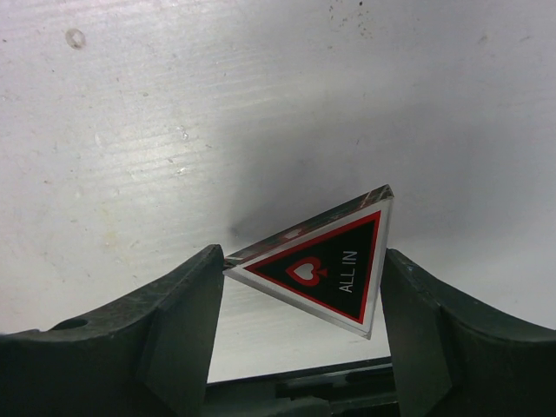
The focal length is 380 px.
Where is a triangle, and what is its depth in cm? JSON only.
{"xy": [315, 265], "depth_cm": 13.7}
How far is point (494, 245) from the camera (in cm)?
16.8
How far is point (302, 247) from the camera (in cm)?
13.3
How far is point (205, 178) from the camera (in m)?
0.148
